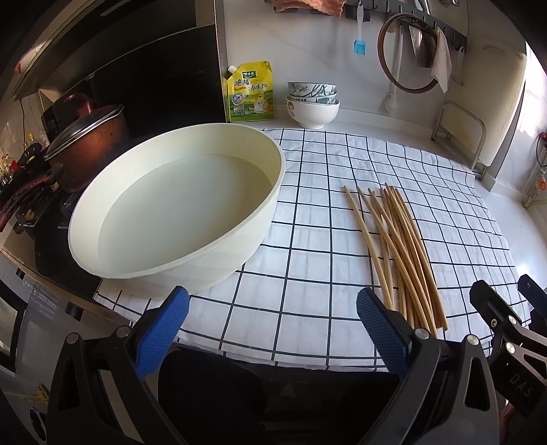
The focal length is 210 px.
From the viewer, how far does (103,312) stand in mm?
172

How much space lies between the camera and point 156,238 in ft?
0.72

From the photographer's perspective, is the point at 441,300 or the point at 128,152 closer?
the point at 441,300

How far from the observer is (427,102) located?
429 mm

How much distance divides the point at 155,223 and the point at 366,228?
26.8cm

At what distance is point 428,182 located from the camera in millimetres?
335

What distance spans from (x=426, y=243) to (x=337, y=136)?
0.29 meters

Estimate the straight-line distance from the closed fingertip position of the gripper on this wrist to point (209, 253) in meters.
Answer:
0.05

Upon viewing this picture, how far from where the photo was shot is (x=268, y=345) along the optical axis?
0.537 feet

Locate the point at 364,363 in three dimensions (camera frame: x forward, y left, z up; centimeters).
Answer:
(14.6, -8.2, -12.0)

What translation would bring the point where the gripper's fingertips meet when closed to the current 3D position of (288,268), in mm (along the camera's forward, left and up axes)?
(90, -17, -6)

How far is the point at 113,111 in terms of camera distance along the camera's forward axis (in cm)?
23.2

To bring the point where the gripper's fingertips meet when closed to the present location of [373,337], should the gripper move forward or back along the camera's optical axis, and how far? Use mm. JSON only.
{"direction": "back", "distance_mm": 49}

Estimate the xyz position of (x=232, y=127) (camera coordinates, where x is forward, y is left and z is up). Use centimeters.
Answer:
(29.7, 6.3, 16.0)

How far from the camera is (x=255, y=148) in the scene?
11.46 inches

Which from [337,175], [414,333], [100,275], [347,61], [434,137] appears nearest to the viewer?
[414,333]

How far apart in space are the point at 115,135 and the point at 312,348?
418 mm

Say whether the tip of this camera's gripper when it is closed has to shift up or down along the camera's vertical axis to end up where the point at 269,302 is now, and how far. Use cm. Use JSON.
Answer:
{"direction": "down", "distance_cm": 3.6}

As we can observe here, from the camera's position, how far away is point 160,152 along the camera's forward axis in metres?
0.32

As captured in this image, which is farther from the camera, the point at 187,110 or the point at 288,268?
the point at 187,110

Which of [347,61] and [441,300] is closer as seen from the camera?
[441,300]

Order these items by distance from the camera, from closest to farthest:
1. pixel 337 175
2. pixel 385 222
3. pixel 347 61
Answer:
pixel 385 222 → pixel 337 175 → pixel 347 61

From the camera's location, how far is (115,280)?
4.89 inches

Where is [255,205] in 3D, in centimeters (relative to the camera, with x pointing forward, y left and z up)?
(25.2, 2.1, 2.9)

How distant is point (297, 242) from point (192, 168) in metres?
0.21

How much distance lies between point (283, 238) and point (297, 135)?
0.915 feet

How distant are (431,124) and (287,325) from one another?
73.7 cm
